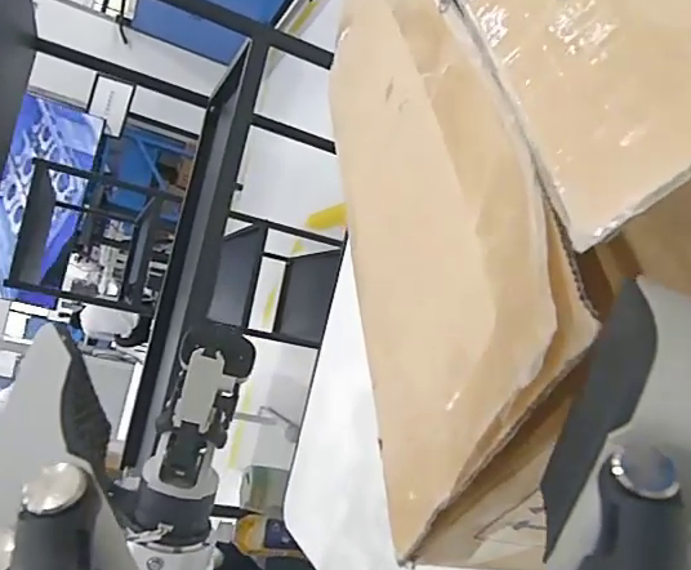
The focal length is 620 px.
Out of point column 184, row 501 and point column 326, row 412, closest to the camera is point column 184, row 501.
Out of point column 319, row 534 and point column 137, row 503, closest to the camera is point column 137, row 503.
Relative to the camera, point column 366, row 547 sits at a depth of 54.7 cm.
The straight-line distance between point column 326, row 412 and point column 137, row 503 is 29.5 cm.
